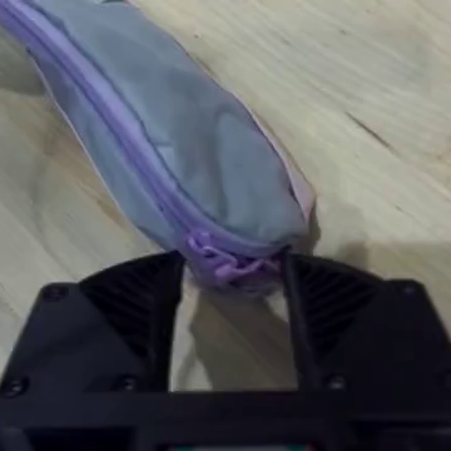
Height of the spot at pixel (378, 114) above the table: 0.0 cm
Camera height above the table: 25.4 cm
